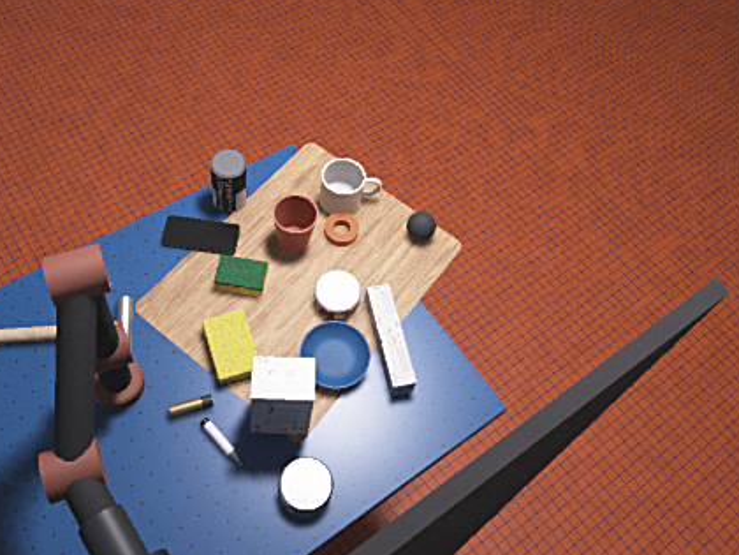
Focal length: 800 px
1. What is the Euclidean distance between the can at 305,487 and the box at 282,395?
0.17 meters.
2. What is the Euclidean distance between pixel 226,205 and pixel 187,402?
0.39 meters.
3. What is the Euclidean distance between pixel 92,249 and the bowl at 336,353?
0.54 meters.
4. What is the Euclidean distance between pixel 373,316 and pixel 678,376?
1.34 meters.
5. What is the Euclidean distance between pixel 358,351 and pixel 171,189?
1.30 meters.
6. Camera-to-bowl at 336,353 range?
1.42 meters.
7. Which has the larger depth value, the can at 305,487 or pixel 171,189?
Pixel 171,189.
